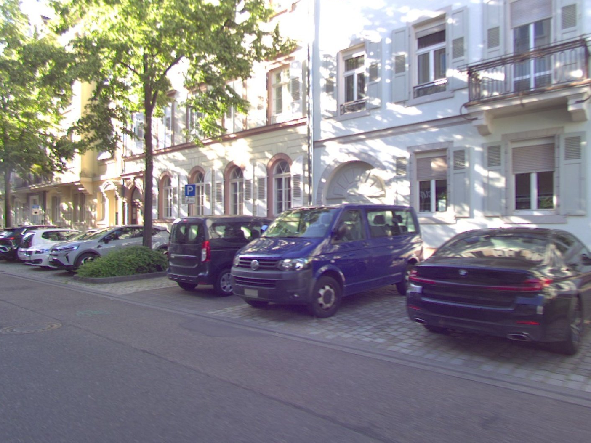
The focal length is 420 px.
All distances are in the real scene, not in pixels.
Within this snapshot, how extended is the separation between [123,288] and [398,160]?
8609 mm

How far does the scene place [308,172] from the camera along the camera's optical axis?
15.0m

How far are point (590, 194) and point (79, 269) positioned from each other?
1361 centimetres

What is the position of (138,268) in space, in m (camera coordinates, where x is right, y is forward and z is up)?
(-4.75, 12.74, -1.38)

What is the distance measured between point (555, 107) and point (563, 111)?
0.20 m

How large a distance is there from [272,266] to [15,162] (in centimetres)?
1835

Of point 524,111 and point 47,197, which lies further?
point 47,197

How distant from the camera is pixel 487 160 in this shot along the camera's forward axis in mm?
11107

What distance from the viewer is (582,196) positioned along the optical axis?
974 centimetres

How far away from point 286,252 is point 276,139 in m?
10.2

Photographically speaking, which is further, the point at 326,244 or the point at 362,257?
the point at 362,257

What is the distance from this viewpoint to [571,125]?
391 inches

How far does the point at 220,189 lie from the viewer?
1837 cm

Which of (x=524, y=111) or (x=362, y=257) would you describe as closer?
(x=362, y=257)

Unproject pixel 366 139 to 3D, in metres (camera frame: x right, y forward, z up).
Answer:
(2.27, 13.53, 2.58)

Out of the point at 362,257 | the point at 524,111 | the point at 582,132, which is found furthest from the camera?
the point at 524,111

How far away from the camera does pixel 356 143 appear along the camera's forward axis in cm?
1382

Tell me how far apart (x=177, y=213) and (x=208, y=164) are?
320cm

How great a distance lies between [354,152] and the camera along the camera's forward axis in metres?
13.9

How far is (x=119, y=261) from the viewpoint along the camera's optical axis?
12.5 meters

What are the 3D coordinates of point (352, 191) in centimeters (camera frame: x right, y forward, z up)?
(194, 1425, 99)

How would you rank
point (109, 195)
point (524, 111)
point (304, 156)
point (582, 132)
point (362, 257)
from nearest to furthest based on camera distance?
point (362, 257) → point (582, 132) → point (524, 111) → point (304, 156) → point (109, 195)

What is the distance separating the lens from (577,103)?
925 cm
